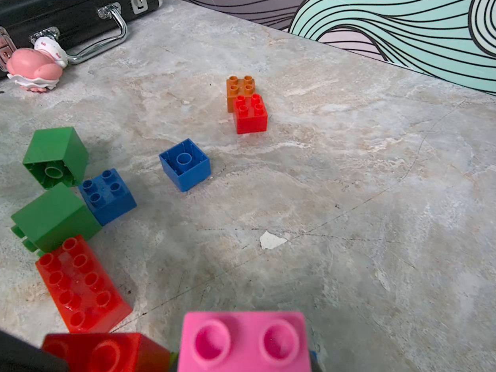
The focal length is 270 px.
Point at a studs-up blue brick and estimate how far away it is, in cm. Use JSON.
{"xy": [107, 196], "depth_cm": 21.2}
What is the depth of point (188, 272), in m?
0.19
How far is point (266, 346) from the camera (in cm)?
6.8
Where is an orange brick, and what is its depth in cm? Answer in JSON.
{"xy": [240, 87], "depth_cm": 30.3}
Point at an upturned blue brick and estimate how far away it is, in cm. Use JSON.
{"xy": [184, 165], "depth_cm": 23.0}
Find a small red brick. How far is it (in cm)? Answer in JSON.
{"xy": [248, 114], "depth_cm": 27.2}
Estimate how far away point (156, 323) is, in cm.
17.4
